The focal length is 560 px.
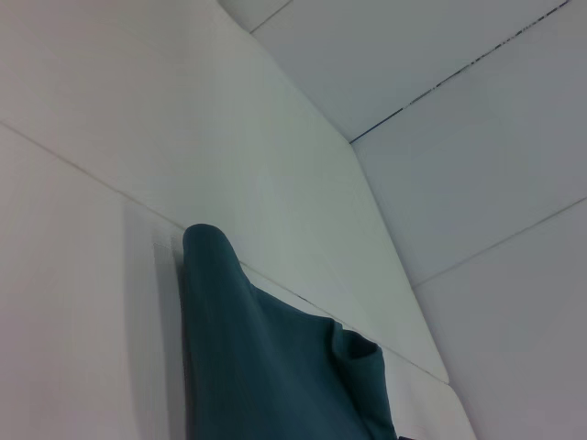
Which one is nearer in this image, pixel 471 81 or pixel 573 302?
pixel 573 302

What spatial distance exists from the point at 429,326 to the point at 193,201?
2.155 feet

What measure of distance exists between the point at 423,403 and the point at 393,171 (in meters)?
0.560

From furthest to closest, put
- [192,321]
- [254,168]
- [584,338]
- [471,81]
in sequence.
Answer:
1. [471,81]
2. [584,338]
3. [254,168]
4. [192,321]

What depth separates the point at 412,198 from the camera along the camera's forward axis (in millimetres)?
1140

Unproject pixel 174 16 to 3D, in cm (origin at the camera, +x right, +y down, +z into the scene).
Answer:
(-14.3, -26.3, 71.3)

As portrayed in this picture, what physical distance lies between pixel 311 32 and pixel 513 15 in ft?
1.354

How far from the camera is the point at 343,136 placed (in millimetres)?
1255

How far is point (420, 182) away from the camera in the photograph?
114.3 centimetres

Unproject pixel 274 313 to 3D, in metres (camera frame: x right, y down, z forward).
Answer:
(-0.012, 0.080, 0.497)

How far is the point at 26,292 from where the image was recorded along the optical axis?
292mm

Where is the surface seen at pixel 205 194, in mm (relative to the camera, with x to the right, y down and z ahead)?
(-77, -27, 524)

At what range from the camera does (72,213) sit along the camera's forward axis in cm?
35.4

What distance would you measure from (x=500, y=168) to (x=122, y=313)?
2.910ft

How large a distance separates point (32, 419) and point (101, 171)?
193 millimetres

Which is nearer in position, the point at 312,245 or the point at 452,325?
the point at 312,245

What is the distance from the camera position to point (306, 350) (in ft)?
1.669

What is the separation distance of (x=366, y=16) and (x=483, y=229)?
0.448m

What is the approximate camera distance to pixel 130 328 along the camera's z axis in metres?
0.343

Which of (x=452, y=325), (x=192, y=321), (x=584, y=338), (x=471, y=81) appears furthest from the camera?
(x=471, y=81)

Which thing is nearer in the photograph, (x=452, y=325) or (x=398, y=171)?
(x=452, y=325)

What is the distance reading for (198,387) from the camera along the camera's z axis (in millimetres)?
362

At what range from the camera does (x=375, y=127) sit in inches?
49.65
